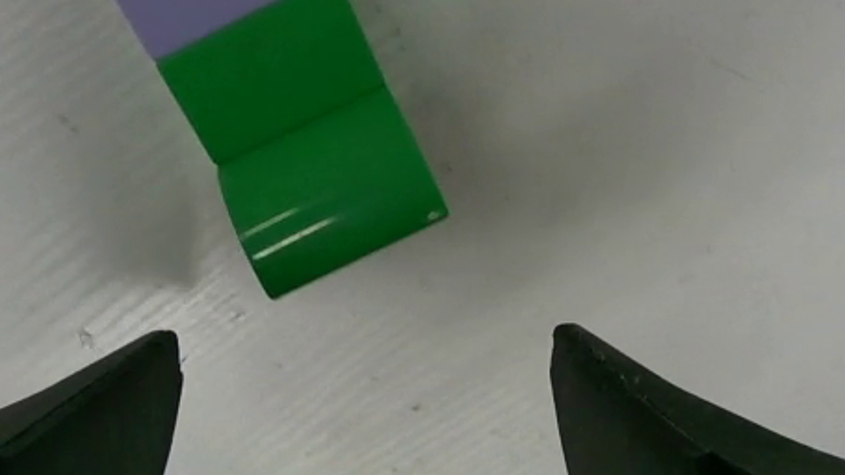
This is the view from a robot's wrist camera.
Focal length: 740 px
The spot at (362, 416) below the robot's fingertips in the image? Yes
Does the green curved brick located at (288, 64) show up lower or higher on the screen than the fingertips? Higher
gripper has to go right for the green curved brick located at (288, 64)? No
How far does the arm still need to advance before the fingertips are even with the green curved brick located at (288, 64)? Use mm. 17
